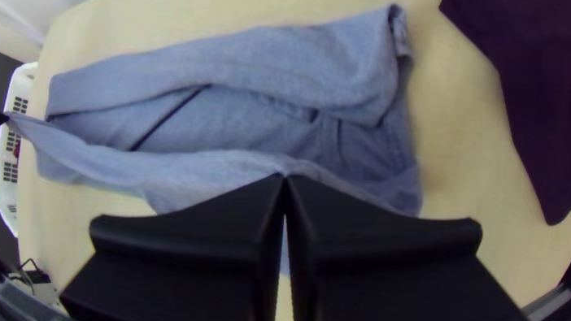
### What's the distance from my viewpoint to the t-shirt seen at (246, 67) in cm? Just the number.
24.8

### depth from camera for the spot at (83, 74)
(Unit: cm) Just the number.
38.1

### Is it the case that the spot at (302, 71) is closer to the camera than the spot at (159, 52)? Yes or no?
yes

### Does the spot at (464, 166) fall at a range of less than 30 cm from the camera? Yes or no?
yes

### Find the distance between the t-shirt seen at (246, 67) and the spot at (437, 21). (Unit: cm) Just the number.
18.9

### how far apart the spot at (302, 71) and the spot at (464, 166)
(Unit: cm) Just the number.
16.1

